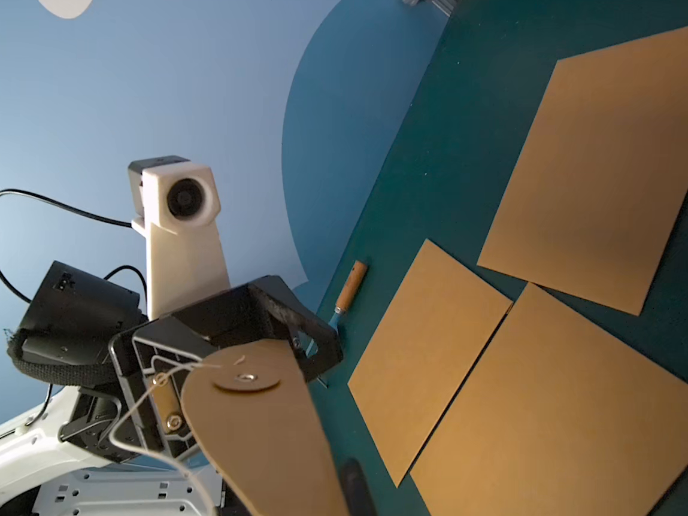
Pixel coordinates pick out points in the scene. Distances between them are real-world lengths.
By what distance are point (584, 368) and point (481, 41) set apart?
0.483m

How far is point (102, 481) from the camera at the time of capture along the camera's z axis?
44.5cm

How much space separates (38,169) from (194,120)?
0.246 m

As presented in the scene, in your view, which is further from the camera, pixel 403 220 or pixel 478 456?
pixel 403 220

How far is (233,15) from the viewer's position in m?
0.643

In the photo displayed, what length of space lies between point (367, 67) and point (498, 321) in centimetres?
50.9

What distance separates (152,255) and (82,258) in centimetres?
55.5

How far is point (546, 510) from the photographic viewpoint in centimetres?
32.5

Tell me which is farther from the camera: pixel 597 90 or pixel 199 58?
pixel 199 58

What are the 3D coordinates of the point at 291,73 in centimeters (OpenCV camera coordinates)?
(-9.2, -29.9, 69.7)

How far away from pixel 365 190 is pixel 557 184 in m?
0.416

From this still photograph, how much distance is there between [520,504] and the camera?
13.50 inches

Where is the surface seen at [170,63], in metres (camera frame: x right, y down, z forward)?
(-0.277, -0.287, 0.628)

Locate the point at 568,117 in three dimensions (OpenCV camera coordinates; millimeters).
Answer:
(234, -137, 435)

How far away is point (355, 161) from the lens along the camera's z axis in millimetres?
771

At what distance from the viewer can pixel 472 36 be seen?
646mm

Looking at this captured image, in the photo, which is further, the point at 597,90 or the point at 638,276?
the point at 597,90

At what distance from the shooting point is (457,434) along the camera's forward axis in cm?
41.7

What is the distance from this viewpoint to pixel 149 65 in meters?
0.619

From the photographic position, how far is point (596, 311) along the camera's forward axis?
34.6cm

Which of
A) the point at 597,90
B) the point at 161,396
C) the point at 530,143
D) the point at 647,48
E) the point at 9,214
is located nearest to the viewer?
the point at 161,396

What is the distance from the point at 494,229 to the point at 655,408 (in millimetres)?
224

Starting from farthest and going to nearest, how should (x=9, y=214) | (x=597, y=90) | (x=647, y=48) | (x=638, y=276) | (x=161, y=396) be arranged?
1. (x=9, y=214)
2. (x=597, y=90)
3. (x=647, y=48)
4. (x=638, y=276)
5. (x=161, y=396)
